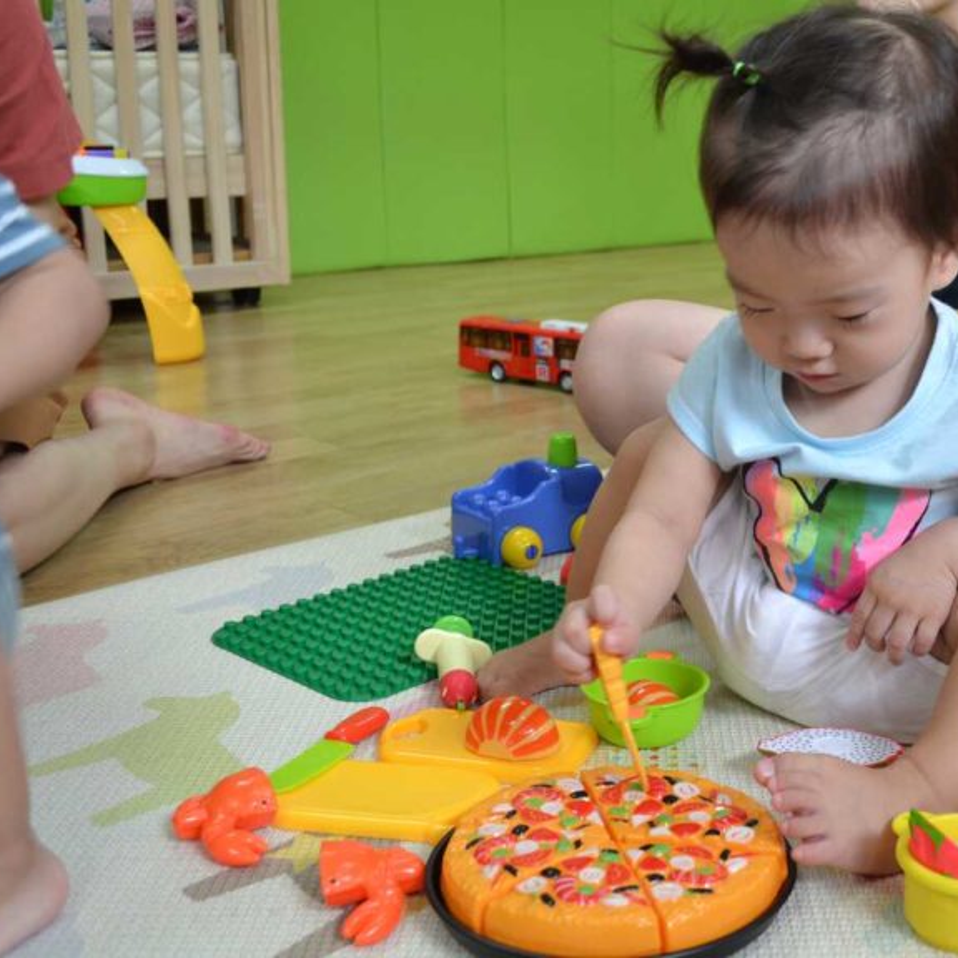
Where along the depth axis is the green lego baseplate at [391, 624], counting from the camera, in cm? 147.9 centimetres
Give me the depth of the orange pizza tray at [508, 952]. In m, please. 1.067 metres
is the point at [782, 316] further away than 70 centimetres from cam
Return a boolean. true
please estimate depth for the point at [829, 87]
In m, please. 1.180 metres
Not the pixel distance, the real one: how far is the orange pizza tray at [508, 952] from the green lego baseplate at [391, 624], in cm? 45.4 centimetres
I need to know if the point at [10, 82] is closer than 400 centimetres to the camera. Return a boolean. true
